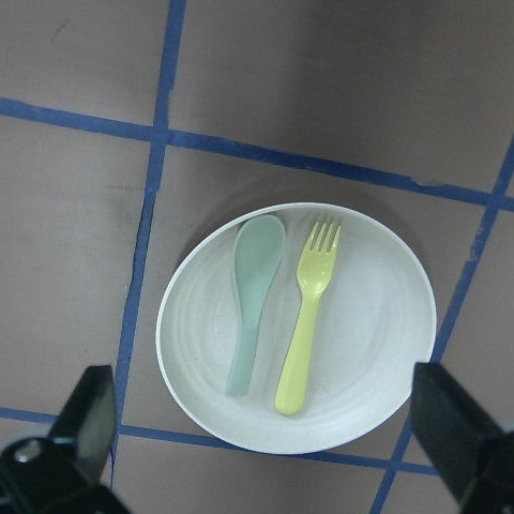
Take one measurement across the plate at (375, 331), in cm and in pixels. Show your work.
Actual size ~ 19.4 cm
Opposite edges: (295, 203), (295, 453)
Size in pixels = 453 - 203 = 250 px
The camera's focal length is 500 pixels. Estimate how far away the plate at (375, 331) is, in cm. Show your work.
Distance = focal length * actual size / size in pixels = 500 * 19.4 / 250 = 38.8 cm
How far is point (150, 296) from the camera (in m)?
0.367
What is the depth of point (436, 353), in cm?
39.6
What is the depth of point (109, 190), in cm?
33.9
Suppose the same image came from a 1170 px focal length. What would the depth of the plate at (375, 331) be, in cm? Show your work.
Distance = focal length * actual size / size in pixels = 1170 * 19.4 / 250 = 90.8 cm
